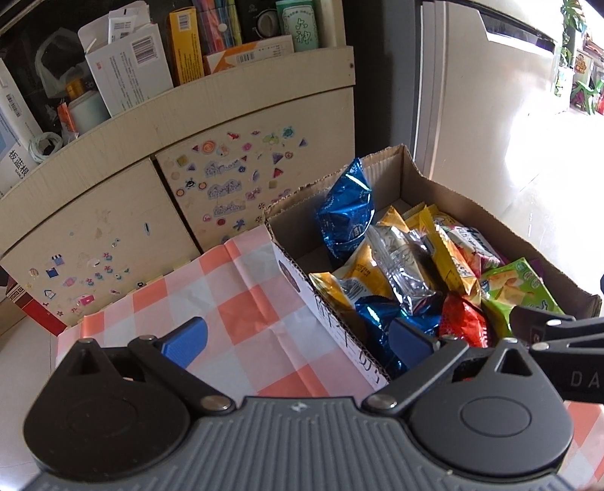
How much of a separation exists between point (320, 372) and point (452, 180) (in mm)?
360

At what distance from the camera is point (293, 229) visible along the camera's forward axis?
0.278 metres

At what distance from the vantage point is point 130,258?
321mm

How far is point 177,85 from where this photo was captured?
25.4cm

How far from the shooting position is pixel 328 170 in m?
0.398

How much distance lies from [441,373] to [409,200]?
1.021ft

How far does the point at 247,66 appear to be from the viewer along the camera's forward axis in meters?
0.248

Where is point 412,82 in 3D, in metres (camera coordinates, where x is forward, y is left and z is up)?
(0.319, -0.162, 0.241)

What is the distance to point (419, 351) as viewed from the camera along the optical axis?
0.322ft

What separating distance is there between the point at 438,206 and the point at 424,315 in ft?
0.589

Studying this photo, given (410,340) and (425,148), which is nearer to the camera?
(410,340)

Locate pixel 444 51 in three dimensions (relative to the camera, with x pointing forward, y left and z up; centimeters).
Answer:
(22.8, -16.9, 23.1)

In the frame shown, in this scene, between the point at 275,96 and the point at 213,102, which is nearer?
the point at 213,102

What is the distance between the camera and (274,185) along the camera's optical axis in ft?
1.211

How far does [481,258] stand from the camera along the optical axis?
0.201 meters

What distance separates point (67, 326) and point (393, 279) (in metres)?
0.458

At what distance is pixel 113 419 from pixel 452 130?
0.426m

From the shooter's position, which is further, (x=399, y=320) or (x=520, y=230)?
(x=520, y=230)

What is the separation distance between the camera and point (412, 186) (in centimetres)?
32.5

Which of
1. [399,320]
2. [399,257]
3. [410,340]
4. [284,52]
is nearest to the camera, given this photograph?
[410,340]

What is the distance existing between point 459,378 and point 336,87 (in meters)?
0.346

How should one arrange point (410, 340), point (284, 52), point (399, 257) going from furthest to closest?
point (284, 52) → point (399, 257) → point (410, 340)

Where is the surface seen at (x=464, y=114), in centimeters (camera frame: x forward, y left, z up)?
(30.5, -23.2, 19.2)
